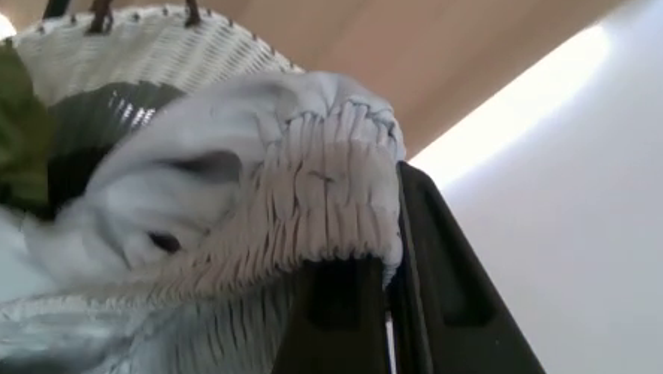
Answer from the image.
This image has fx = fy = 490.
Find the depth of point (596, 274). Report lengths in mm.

approx. 728 mm

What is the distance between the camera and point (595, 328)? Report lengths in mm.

approx. 718 mm

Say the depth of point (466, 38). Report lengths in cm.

approx. 92.1 cm

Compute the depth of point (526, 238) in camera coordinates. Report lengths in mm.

approx. 808 mm

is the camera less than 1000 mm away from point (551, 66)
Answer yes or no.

yes

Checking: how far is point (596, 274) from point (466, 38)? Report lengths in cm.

approx. 47.8 cm

